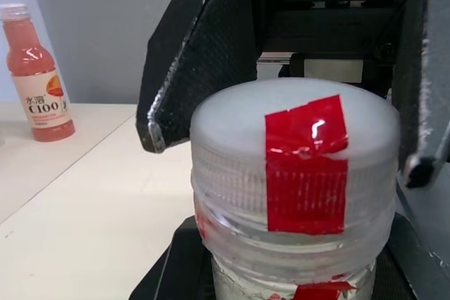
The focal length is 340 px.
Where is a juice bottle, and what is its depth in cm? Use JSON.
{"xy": [31, 66], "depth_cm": 49.3}
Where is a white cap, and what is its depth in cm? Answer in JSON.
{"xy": [6, 11], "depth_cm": 46.3}
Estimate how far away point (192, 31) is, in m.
0.06
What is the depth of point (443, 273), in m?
0.06
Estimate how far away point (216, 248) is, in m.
0.06
